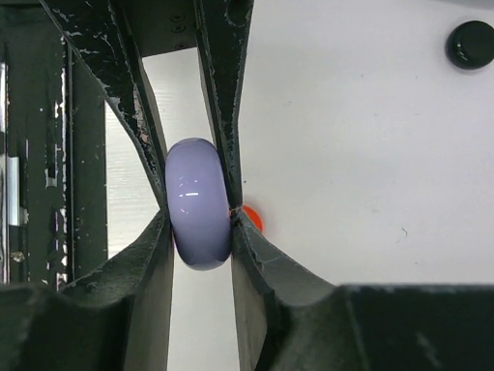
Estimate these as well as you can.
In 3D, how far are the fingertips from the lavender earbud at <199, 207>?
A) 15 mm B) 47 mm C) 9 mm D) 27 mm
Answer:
D) 27 mm
